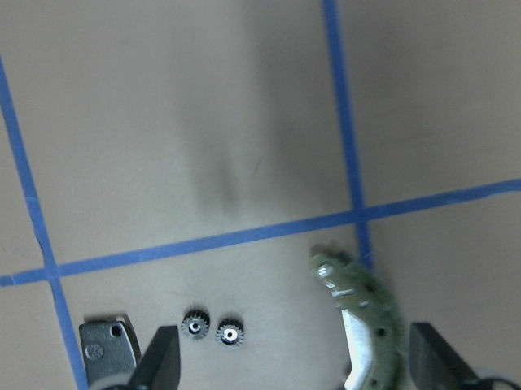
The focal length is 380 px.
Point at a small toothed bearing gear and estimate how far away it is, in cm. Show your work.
Location: (196, 322)
Edge pixels: (189, 337), (202, 311)
Apparent size = √((202 - 189)² + (337 - 311)²) = 29 px
Real size ≈ 2.3 cm
Distance = focal length × real size / apparent size = 380 × 2.3 / 29 = 30.1 cm
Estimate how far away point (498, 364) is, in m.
0.30
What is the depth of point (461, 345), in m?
0.30
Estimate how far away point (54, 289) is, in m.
0.29
